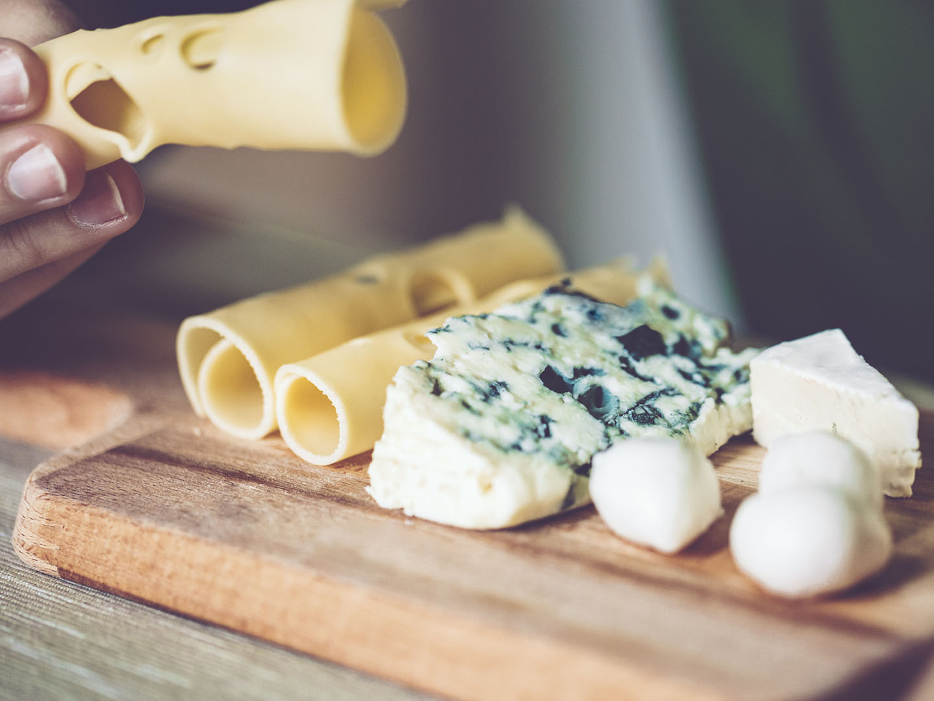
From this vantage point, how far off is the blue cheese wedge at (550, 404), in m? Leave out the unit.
0.267
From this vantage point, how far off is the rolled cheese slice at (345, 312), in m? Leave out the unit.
0.321
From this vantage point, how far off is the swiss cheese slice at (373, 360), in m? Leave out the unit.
0.285
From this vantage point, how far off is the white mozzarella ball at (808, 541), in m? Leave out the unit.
0.217
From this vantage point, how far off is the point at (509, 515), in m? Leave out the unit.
0.243
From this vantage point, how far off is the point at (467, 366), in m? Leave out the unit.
0.270
